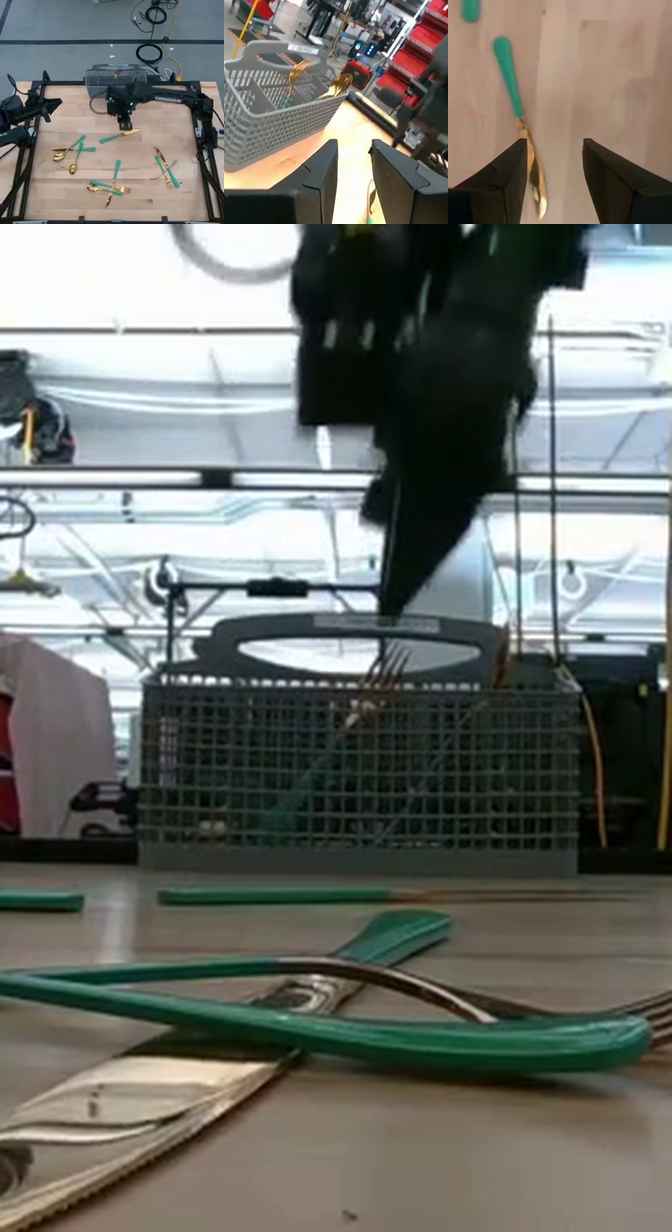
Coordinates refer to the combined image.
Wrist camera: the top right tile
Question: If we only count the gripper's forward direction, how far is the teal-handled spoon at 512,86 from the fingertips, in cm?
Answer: 14.8 centimetres

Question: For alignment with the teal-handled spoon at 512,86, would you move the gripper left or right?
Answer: left

